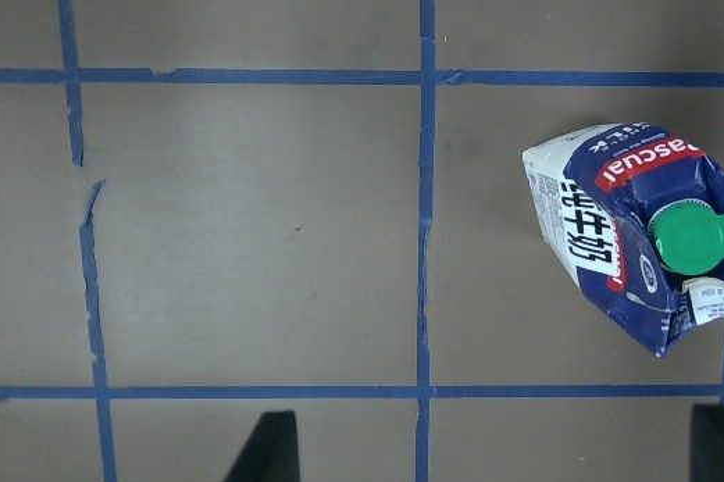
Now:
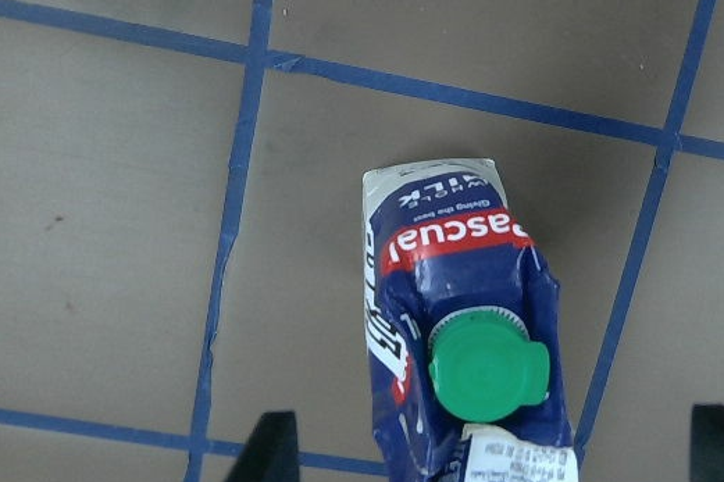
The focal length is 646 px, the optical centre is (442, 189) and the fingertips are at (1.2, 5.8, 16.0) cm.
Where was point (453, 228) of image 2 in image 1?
[646, 154]
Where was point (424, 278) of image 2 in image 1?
[635, 189]
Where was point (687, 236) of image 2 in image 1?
out of view
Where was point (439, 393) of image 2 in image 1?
[666, 260]
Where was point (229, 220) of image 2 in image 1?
[425, 207]
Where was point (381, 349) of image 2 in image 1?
[590, 262]
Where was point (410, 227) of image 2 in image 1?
[614, 159]
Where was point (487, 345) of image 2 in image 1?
[692, 222]
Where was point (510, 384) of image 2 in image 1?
[712, 245]
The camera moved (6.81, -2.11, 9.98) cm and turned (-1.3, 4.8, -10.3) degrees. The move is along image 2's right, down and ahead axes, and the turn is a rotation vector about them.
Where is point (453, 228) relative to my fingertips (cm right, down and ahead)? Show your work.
Same point in image 1: (646, 154)
Lens distortion: small
Corrected for the turn = (646, 154) rotated by (1.3, -4.8, 10.3) degrees = (592, 172)
Shift in x = 592 - 453 = 139 px
Pixels from centre = 592 - 442 = 150 px
Depth = (focal length * move right - pixels from centre * move ahead) / shift = (646 * 6.81 - 150 * 9.98) / 139 = (4399.26 - 1497) / 139 = 2902.26 / 139 = 20.9 cm
Right of the camera = (x - centre x) * depth / focal length = (453 - 442) * 20.9 / 646 = 0.4 cm
Down from the camera = (y - centre y) * depth / focal length = (228 - 189) * 20.9 / 646 = 1.3 cm
From the fingertips = (right, down, depth) - fingertips = (0.4, 1.3, 20.9) - (1.2, 5.8, 16.0) = (-0.8, -4.5, 4.9) cm
Would closing now pinch that exact spot? no
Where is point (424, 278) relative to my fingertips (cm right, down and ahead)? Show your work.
Same point in image 1: (635, 189)
Lens distortion: small
Corrected for the turn = (635, 189) rotated by (1.3, -4.8, 10.3) degrees = (576, 204)
Shift in x = 576 - 424 = 152 px
Pixels from centre = 576 - 442 = 134 px
Depth = (focal length * move right - pixels from centre * move ahead) / shift = (646 * 6.81 - 134 * 9.98) / 152 = (4399.26 - 1337.32) / 152 = 3061.94 / 152 = 20.1 cm
Right of the camera = (x - centre x) * depth / focal length = (424 - 442) * 20.1 / 646 = -0.6 cm
Down from the camera = (y - centre y) * depth / focal length = (278 - 189) * 20.1 / 646 = 2.8 cm
From the fingertips = (right, down, depth) - fingertips = (-0.6, 2.8, 20.1) - (1.2, 5.8, 16.0) = (-1.8, -3.0, 4.1) cm
Would closing now pinch that exact spot? no
